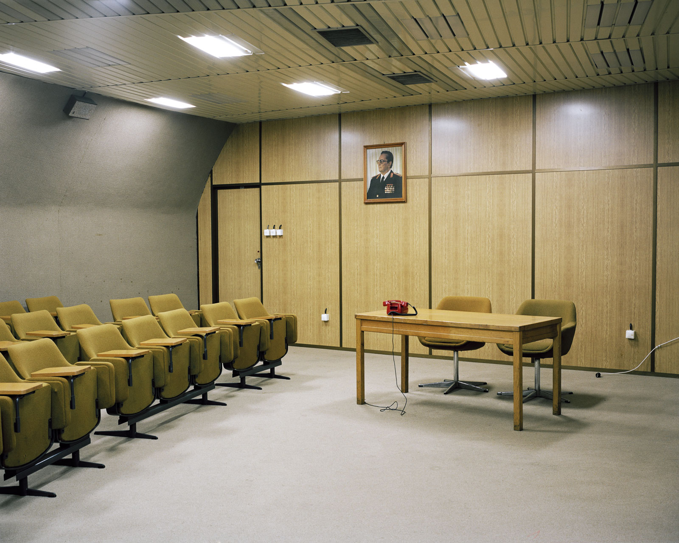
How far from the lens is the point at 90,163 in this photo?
7863 millimetres

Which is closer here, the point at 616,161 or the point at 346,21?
the point at 346,21

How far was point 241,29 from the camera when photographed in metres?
5.05

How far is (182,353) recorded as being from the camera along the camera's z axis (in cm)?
526

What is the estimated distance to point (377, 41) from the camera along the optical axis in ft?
18.0

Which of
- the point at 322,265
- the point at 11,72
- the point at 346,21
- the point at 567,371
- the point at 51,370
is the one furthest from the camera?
the point at 322,265

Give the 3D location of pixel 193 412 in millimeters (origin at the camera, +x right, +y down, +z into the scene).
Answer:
(-1331, 1288, 5570)

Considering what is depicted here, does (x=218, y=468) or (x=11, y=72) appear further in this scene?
(x=11, y=72)

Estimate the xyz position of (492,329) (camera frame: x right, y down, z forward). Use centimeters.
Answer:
(126, 48, 501)

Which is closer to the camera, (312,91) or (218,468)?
(218,468)

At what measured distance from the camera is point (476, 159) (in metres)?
7.94

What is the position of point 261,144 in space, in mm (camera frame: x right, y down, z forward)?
(-1210, -1976, 9484)

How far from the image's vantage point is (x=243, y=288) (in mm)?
9789

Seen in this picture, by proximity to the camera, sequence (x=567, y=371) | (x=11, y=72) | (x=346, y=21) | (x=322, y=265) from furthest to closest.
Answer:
(x=322, y=265) > (x=567, y=371) > (x=11, y=72) > (x=346, y=21)

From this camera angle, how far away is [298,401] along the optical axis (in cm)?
595

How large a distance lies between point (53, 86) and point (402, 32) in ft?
13.4

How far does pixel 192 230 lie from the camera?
32.9 feet

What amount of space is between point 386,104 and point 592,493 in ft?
19.2

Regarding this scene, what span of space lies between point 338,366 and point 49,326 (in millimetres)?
3356

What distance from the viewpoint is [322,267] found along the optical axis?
9047 mm

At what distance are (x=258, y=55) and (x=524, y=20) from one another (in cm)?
243

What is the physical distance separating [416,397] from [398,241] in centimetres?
292

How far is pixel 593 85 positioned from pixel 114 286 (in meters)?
6.75
